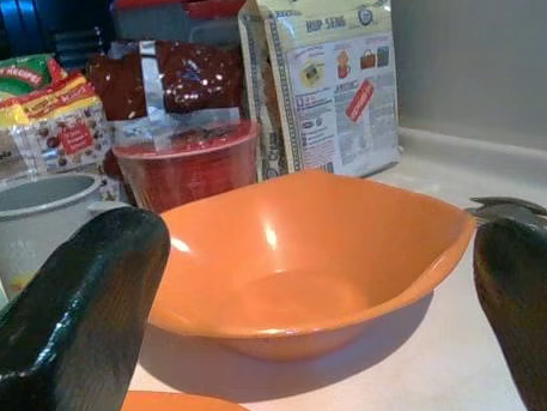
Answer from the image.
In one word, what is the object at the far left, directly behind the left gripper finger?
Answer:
Mug
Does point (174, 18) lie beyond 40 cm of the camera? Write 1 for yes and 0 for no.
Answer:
1
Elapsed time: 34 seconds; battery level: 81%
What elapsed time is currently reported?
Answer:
34 seconds
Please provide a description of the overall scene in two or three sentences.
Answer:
An orange bowl with an angular rim rests on a light-coloured surface between two dark gripper fingers. Behind it stand several food packages, a clear container with a red lid, and a grey mug on the left. A metallic object is partly visible on the right, and part of another orange item appears at the bottom edge.
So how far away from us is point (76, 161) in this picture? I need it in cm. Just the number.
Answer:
43.9
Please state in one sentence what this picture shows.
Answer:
The picture shows an empty orange bowl on a light-coloured surface, with two dark gripper fingers in the foreground and food packages in the background.
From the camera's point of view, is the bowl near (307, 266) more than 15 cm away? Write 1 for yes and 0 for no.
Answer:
1
